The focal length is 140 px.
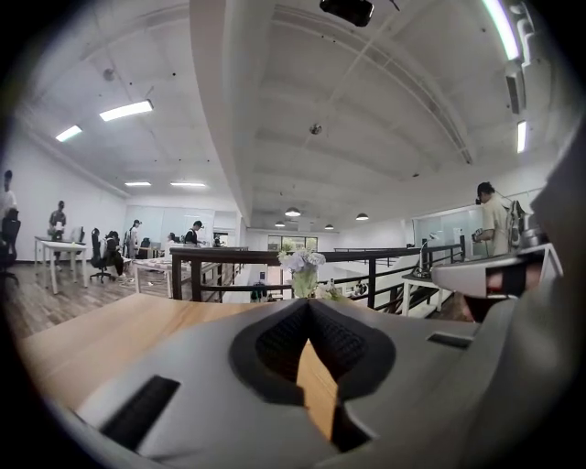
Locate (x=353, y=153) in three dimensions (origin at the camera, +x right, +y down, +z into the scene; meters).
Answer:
(1.483, -2.133, 3.281)

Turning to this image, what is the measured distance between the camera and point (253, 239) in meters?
5.716

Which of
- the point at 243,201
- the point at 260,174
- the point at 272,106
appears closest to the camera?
the point at 272,106

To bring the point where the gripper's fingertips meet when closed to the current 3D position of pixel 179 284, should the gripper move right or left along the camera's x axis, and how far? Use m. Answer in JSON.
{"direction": "left", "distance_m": 0.774}

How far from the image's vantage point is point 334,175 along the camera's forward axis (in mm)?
4421

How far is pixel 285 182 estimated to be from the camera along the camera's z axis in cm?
481.7

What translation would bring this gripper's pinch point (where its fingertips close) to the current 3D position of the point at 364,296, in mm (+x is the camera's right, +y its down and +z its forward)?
(584, 523, 994)

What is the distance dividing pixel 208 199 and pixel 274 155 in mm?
3124

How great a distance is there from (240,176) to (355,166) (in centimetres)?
335.9

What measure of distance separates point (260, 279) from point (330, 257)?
5.427 meters

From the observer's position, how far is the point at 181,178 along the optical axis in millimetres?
4237

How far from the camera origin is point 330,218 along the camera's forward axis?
6727mm

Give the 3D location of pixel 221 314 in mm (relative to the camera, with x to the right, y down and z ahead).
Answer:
(-328, 348, 485)

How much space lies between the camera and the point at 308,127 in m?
2.542

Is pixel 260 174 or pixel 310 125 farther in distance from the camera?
pixel 260 174

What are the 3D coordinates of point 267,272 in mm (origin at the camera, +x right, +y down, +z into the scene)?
(-1391, 1808, 5954)

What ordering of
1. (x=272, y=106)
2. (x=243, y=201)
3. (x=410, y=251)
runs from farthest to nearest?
(x=243, y=201) > (x=272, y=106) > (x=410, y=251)

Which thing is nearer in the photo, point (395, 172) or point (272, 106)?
point (272, 106)

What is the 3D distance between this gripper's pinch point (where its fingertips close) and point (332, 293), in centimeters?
65.6

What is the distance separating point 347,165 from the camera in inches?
150.51

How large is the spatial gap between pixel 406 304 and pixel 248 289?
1.423 meters

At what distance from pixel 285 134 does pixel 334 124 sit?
1111 mm

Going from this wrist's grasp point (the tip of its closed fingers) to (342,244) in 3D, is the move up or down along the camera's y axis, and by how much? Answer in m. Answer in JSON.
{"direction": "down", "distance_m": 0.534}

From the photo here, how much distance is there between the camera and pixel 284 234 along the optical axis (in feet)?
20.571

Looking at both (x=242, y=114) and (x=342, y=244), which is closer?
(x=242, y=114)

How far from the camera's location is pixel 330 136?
9.073 ft

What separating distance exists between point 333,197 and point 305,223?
5.688 feet
